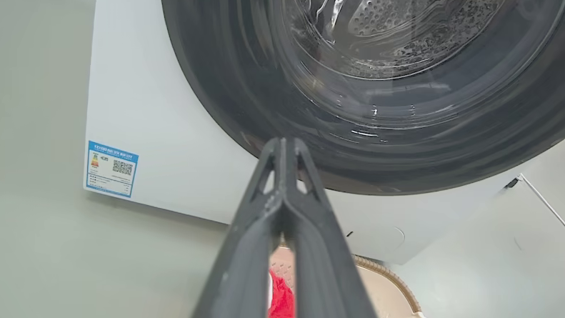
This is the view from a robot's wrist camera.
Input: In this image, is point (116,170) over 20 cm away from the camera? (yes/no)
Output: yes
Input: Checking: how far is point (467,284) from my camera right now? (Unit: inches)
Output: 31.8 in
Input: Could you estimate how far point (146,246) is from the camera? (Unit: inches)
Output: 22.1 in
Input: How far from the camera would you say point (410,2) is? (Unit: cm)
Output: 37.9 cm
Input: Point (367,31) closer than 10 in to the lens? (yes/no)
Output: no
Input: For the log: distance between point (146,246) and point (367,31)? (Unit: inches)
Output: 18.0 in
